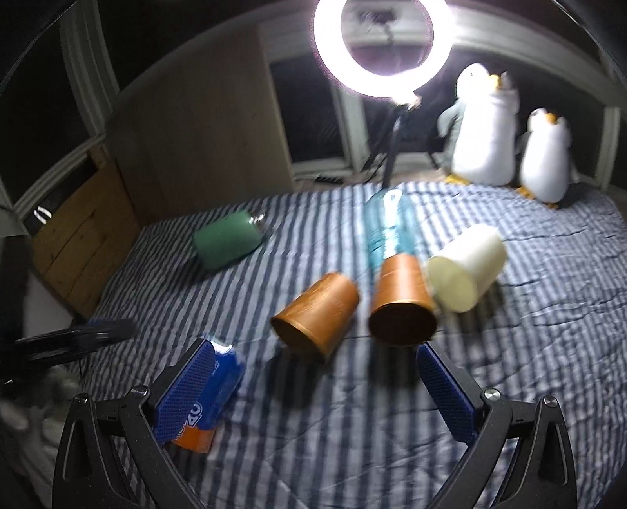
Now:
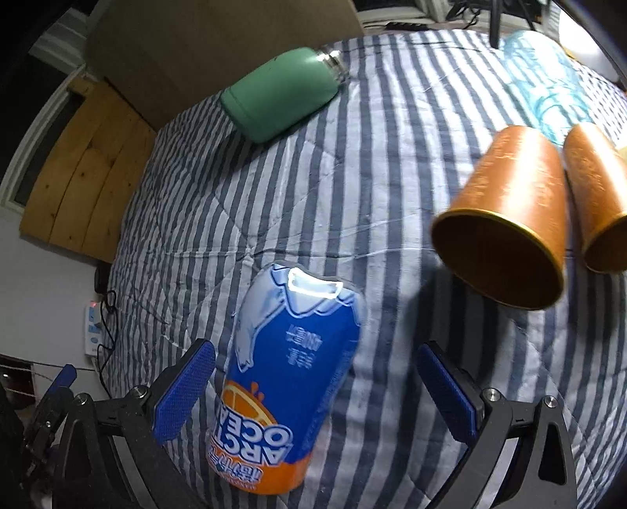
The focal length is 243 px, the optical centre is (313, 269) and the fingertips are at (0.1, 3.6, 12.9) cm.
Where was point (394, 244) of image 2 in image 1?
[265, 336]
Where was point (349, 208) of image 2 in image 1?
[248, 317]
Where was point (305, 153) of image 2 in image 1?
[233, 282]
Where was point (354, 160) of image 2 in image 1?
[257, 291]
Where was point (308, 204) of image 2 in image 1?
[229, 313]
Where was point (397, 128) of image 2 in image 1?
[284, 273]
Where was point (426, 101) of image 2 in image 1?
[307, 253]
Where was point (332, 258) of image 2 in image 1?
[235, 341]
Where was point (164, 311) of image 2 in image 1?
[134, 360]
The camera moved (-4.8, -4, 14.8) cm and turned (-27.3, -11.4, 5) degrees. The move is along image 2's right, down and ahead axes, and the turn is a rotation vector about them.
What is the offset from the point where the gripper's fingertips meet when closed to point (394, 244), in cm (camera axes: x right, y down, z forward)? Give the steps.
Same point in image 1: (265, 336)
Lens distortion: too large to triangulate
Depth by eye ≈ 14.2 cm
Right of the camera ≈ 4.9 cm
Down from the camera ≈ -1.5 cm
Offset = (right, down, depth) − fingertips = (4.9, -1.5, 14.2) − (0.1, 3.6, 12.9) = (4.8, -5.1, 1.3) cm
Between the fingers? no
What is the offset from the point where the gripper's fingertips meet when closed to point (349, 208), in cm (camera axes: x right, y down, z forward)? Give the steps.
Same point in image 1: (248, 317)
Lens distortion: too large to triangulate
Depth by eye ≈ 16.2 cm
Right of the camera ≈ 2.5 cm
Down from the camera ≈ -4.2 cm
Offset = (right, down, depth) − fingertips = (2.5, -4.2, 16.2) − (0.1, 3.6, 12.9) = (2.4, -7.8, 3.3) cm
Between the fingers? no
